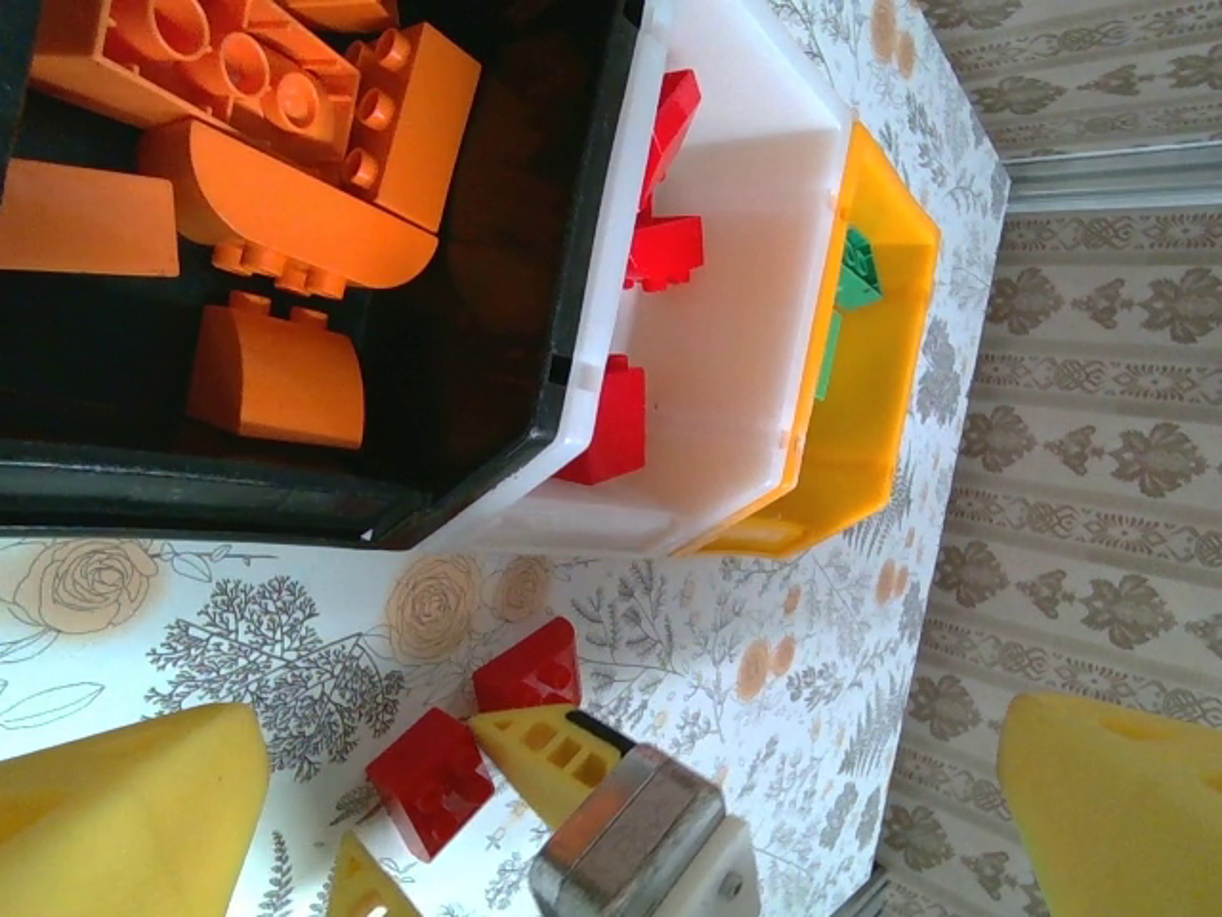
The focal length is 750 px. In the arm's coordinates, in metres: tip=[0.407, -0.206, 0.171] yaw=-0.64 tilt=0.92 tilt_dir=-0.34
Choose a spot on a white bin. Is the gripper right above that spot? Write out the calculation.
White bin: pixel (736, 287)
Where the gripper would land: (217, 548)
Error right in the image ≈ 0.189 m
Error up in the image ≈ 0.057 m
Image right, in the arm's axes = (cos(yaw), sin(yaw)) = (cos(-0.64), sin(-0.64)) = (0.802, -0.597)
Image up, in the arm's axes = (-sin(yaw), cos(yaw)) = (0.597, 0.802)
Move = error right · image right + error up · image up = 0.189 · (0.802, -0.597) + 0.057 · (0.597, 0.802) = (0.186, -0.067) m
Target = tip + move = (0.407, -0.206) + (0.186, -0.067) = (0.593, -0.273) m
Distance to move = √(0.186² + (-0.067)²) = 0.198 m
Lined up (within 0.02 m)? 0.198 ≥ 0.02, so no
